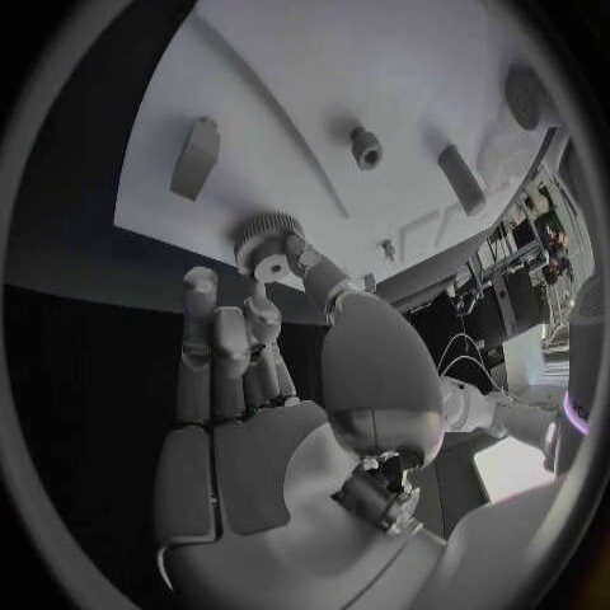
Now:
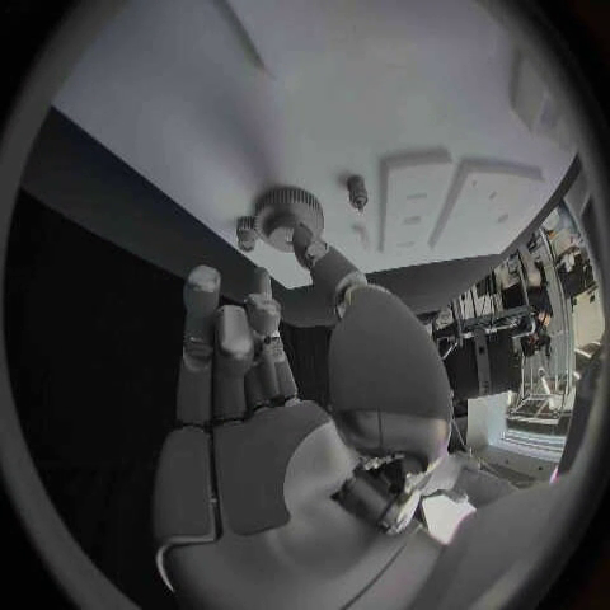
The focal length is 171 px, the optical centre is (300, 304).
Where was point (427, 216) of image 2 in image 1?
[429, 239]
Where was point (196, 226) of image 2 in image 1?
[281, 288]
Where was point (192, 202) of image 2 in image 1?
[286, 278]
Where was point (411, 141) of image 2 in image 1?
[416, 216]
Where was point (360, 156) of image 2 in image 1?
[389, 232]
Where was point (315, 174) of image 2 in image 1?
[364, 246]
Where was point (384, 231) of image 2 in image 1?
[403, 255]
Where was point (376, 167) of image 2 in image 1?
[397, 232]
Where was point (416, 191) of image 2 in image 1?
[421, 234]
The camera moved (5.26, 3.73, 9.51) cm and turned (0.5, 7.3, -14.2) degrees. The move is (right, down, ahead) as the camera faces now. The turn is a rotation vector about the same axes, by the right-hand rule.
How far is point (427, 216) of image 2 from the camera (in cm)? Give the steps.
Match in image 1: (429, 239)
Lens distortion: too large to triangulate
Depth ≈ 12.6 cm
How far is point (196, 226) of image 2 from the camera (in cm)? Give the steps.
Match in image 1: (281, 288)
Lens distortion: too large to triangulate
Depth ≈ 14.9 cm
